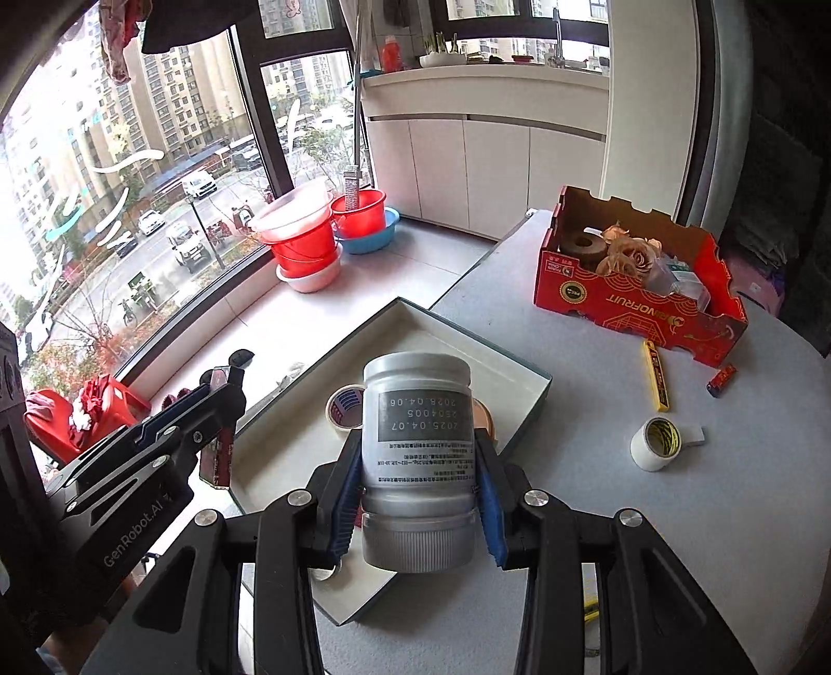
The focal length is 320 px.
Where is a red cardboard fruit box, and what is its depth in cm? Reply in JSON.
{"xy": [639, 291], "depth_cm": 29.6}
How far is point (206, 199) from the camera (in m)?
1.064
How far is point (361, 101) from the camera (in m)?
1.174
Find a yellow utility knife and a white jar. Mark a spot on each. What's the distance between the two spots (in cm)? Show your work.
Yellow utility knife: at (655, 377), depth ≈ 29.4 cm
White jar: at (418, 436), depth ≈ 9.2 cm
Offset across the image ≈ 27.1 cm
Depth offset = 29.4 − 9.2 = 20.2 cm
Straight-line distance = √(offset across the image² + depth offset²) = √(27.1² + 20.2²) = 33.8 cm
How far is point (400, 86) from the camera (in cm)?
102.3
